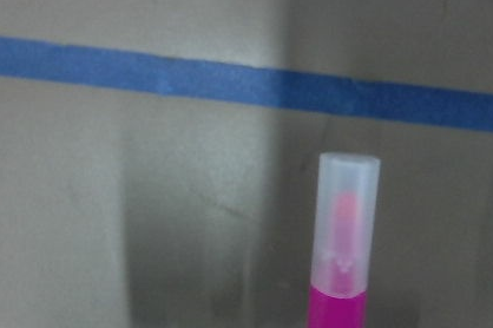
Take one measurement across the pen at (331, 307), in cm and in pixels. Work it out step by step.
Real size ≈ 1.6 cm
Edges: (309, 305), (363, 310)
Size in pixels = √((363 - 309)² + (310 - 305)²) = 54 px
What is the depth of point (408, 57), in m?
0.145
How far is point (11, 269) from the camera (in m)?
0.160
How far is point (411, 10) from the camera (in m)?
0.142
